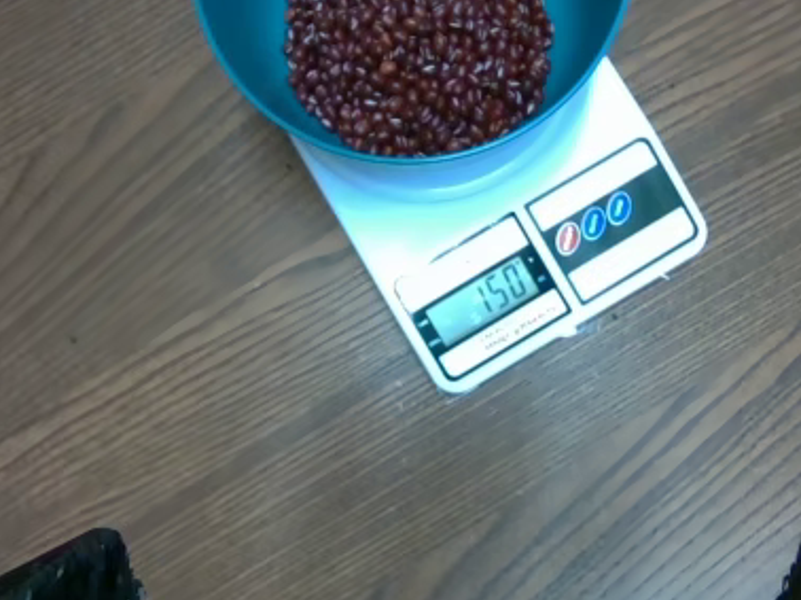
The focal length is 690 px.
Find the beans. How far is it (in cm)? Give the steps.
Location: (418, 49)
Opposite edges: (285, 49), (549, 49)
Apparent size = 549 - 285 = 264 px
Actual size ≈ 11.9 cm
Depth = focal length · actual size / apparent size = 690 · 11.9 / 264 = 31.1 cm
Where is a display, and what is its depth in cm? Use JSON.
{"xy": [488, 293], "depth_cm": 33.3}
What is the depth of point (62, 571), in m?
0.080
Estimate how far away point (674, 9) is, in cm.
35.9
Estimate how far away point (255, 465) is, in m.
0.343
